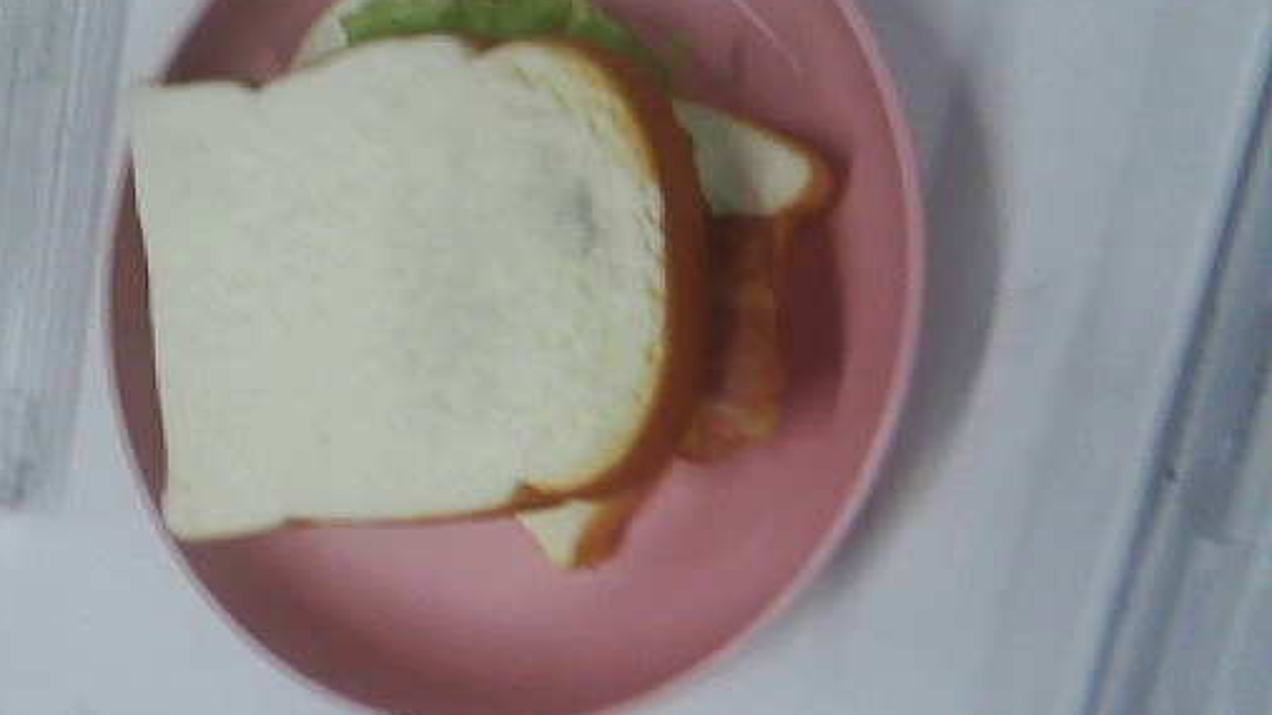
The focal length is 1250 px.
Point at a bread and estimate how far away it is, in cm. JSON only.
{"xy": [427, 244], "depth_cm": 25.3}
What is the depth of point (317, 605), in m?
0.318
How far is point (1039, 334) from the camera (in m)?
0.268
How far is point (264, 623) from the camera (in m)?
0.311
